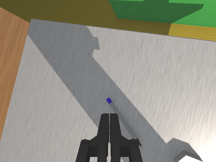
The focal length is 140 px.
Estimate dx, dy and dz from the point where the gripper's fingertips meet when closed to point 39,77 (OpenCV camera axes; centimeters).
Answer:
(-16.9, -5.3, 17.5)

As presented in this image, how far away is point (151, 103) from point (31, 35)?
0.338 metres

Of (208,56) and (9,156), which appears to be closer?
(208,56)

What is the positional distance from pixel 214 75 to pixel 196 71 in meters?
0.025

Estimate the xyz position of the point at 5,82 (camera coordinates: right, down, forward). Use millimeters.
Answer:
(-319, 5, 434)

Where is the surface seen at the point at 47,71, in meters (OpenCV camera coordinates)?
(-0.146, -0.024, 0.334)

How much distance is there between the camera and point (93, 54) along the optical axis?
0.296 metres

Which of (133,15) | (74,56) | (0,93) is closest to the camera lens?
(74,56)

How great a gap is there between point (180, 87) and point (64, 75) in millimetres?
238

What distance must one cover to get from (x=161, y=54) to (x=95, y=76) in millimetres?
134

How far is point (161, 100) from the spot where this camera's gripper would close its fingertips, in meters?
0.121

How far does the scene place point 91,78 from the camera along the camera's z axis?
293 mm

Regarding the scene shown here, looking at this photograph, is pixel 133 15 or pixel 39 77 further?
pixel 133 15

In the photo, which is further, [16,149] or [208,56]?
[16,149]

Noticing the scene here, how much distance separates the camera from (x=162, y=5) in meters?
0.668

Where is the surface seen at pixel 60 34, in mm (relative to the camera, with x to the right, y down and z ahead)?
(-113, -110, 330)

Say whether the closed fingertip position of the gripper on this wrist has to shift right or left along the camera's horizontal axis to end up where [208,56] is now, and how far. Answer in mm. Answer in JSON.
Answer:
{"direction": "right", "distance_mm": 160}

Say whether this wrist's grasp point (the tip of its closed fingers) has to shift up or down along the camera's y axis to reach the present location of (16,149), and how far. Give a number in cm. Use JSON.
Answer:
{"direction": "down", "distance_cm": 12.7}

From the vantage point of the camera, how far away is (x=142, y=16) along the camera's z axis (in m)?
0.819

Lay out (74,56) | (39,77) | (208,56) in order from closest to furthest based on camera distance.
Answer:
(208,56)
(74,56)
(39,77)

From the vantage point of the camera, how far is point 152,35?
25.7cm

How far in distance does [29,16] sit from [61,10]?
0.341 metres

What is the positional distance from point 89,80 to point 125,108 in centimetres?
9.3

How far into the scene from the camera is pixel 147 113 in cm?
25.0

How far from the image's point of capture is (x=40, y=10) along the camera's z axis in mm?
1172

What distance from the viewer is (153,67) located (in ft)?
0.828

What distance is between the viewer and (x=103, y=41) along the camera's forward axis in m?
0.291
